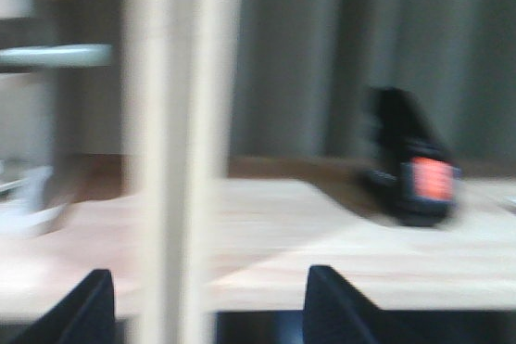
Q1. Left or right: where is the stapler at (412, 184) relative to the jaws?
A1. Right.

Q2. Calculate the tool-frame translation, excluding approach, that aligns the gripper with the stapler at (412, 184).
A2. Move 15.7 cm right and 5.7 cm down.

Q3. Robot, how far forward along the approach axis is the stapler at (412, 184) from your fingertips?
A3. About 21.9 cm along the axis.

